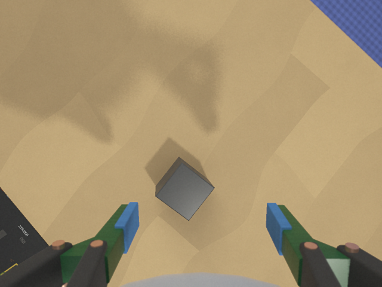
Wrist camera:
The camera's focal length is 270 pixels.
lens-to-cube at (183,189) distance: 19.7 cm.
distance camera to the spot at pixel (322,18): 22.9 cm.
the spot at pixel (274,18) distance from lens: 22.4 cm.
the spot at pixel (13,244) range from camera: 21.5 cm.
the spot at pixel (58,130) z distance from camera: 21.2 cm.
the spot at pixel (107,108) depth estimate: 21.5 cm.
